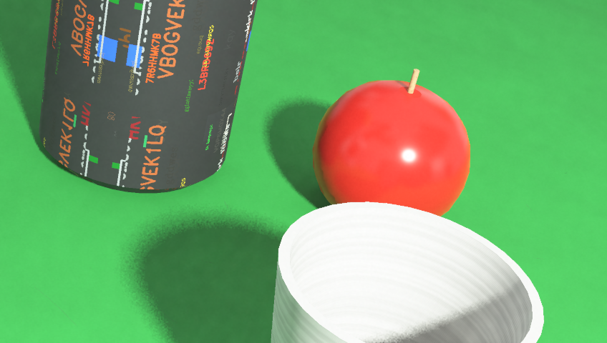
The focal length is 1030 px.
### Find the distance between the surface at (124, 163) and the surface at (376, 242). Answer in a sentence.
It's about 5.7 inches.

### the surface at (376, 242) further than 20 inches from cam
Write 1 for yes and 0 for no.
0

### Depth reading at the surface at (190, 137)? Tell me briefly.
Somewhere near 16.3 inches.

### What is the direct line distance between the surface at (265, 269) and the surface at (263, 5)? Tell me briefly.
Just about 10.9 inches.

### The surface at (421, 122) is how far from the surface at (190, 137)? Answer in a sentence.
It's about 3.7 inches.

